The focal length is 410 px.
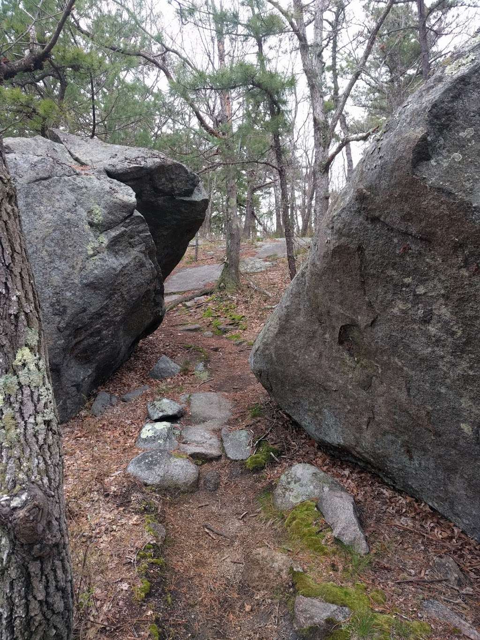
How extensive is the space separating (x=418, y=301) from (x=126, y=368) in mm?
4977

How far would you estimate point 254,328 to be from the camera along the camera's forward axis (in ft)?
29.8

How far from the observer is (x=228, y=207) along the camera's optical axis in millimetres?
11562

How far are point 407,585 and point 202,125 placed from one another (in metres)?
10.5

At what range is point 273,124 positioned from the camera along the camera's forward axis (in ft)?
28.6

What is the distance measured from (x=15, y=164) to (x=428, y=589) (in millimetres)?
6447

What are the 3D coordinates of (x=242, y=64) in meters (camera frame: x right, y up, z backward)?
(0.05, 4.98, -8.02)

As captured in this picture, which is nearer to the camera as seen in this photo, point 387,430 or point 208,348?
point 387,430

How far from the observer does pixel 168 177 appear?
7016 mm

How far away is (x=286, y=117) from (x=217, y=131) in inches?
72.9

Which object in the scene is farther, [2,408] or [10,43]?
[10,43]

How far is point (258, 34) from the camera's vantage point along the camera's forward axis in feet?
28.1

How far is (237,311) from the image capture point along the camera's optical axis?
1027 centimetres

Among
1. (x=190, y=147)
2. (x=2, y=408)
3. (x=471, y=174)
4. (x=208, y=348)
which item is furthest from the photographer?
(x=190, y=147)

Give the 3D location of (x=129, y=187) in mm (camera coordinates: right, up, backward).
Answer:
(-1678, 2001, -6219)

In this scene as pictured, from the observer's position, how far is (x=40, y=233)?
5293 millimetres

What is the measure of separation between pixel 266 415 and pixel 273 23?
7.91 meters

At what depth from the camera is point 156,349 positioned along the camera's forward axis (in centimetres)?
782

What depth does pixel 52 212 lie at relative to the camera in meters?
5.42

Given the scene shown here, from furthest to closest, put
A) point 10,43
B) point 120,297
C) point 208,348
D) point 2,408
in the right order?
point 208,348 → point 120,297 → point 10,43 → point 2,408

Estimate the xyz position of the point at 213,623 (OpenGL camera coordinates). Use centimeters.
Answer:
(-19, -218, -295)

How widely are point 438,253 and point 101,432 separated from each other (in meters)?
4.30
